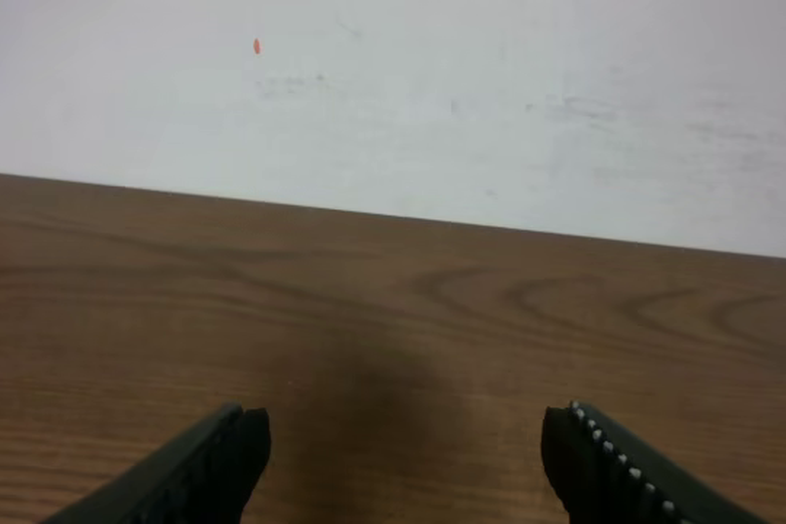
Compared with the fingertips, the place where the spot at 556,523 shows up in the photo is lower.
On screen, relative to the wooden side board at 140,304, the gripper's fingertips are lower.
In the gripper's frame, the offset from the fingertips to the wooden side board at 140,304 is 0.238 m left, 0.145 m down and 0.287 m forward.
